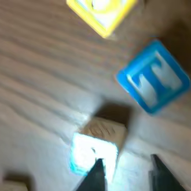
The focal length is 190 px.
lateral gap to the blue-framed cube located at (93, 152): left: 0.7 inches
the blue-framed cube located at (93, 152) distance along gripper axis: 1.0 inches
